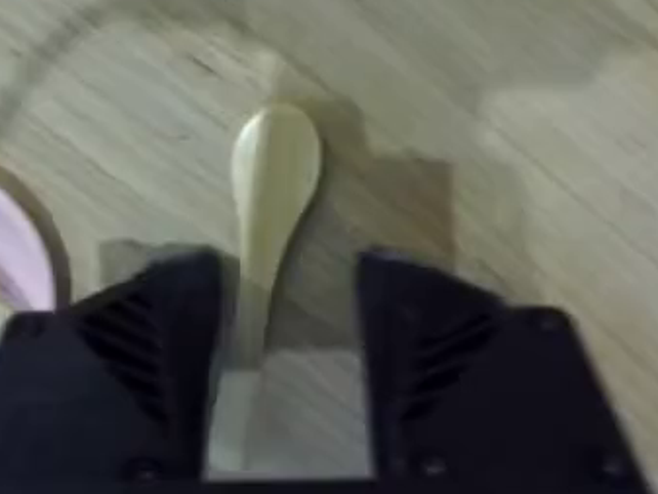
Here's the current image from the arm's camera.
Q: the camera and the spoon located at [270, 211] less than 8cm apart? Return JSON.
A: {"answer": false}
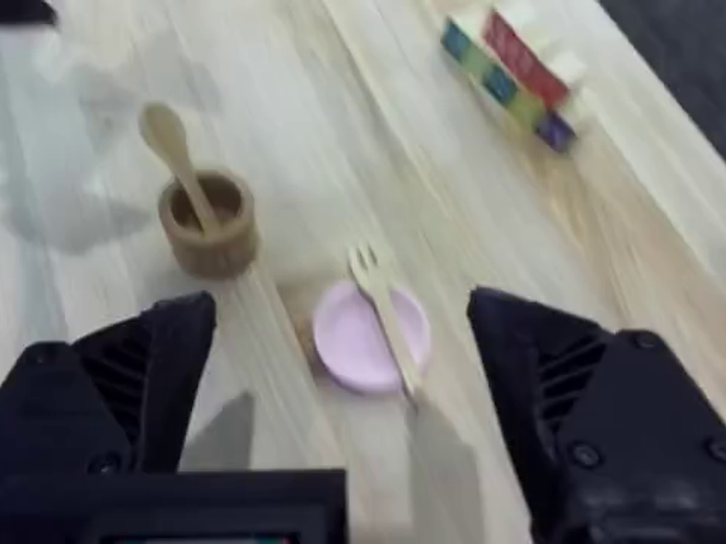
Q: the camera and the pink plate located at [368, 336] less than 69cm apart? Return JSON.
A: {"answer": true}
